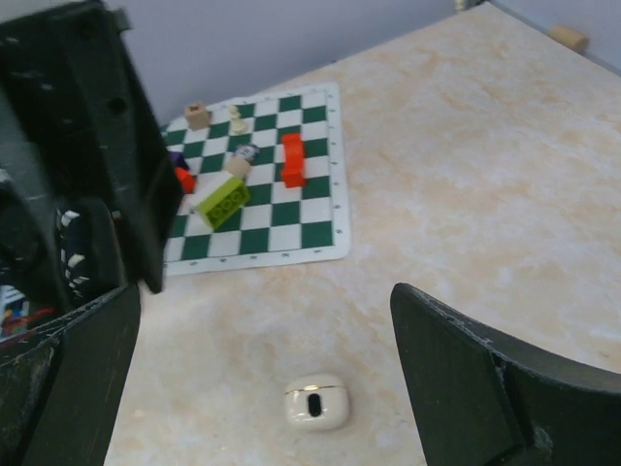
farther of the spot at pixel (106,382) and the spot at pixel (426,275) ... The spot at pixel (426,275).
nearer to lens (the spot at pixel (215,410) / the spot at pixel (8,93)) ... The spot at pixel (8,93).
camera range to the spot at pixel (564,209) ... 45.1 cm.
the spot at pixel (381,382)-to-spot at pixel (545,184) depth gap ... 10.1 cm.
